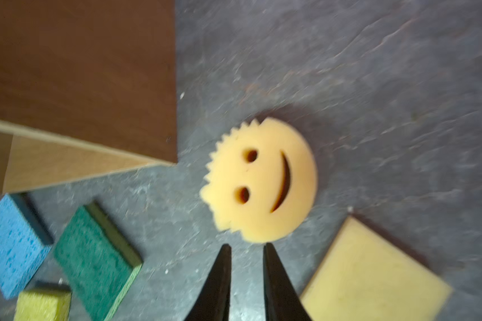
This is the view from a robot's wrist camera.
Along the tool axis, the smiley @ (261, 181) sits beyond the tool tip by 7 cm.
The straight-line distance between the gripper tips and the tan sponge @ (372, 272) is 11 cm.
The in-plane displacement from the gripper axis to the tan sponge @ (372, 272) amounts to 10 cm right and 5 cm down.
